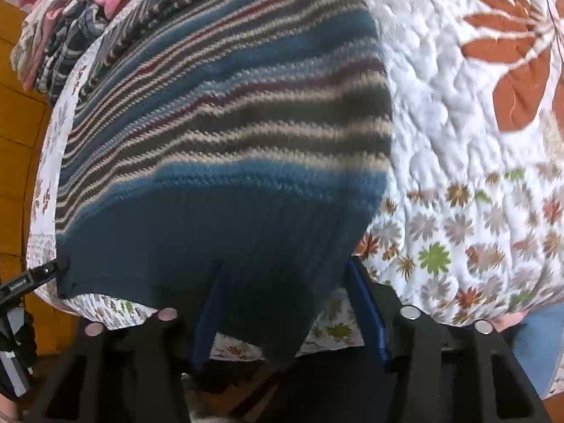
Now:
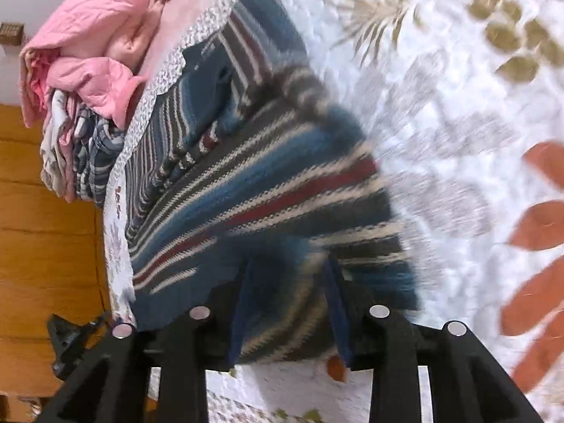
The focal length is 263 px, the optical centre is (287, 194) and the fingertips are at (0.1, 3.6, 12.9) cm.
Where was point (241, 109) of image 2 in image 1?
out of view
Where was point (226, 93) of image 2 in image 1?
out of view
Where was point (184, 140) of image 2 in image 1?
out of view
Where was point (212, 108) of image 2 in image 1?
out of view
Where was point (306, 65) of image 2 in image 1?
out of view
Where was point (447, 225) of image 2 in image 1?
[408, 8]
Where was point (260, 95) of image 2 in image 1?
out of view
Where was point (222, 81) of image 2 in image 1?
out of view
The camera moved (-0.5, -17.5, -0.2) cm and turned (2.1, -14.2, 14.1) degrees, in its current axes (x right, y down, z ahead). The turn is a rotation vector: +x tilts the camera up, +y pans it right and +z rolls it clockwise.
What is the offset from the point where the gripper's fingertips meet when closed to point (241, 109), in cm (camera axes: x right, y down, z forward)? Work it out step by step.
Same point in image 1: out of view, so can't triangulate
Estimated depth ≈ 24.5 cm
Right of the camera ≈ -4.5 cm
Down from the camera ≈ -8.3 cm
From the fingertips = (right, down, depth) - fingertips = (-4.5, -8.3, 24.5) - (0.1, 3.6, 12.9) = (-4.6, -11.9, 11.6) cm
Would closing now pinch that exact spot? no
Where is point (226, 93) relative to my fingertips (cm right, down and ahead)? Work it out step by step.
Same point in image 1: out of view, so can't triangulate
Estimated depth ≈ 26.9 cm
Right of the camera ≈ -6.7 cm
Down from the camera ≈ -11.1 cm
From the fingertips = (right, down, depth) - fingertips = (-6.7, -11.1, 26.9) - (0.1, 3.6, 12.9) = (-6.8, -14.7, 14.0) cm
Would closing now pinch that exact spot? no
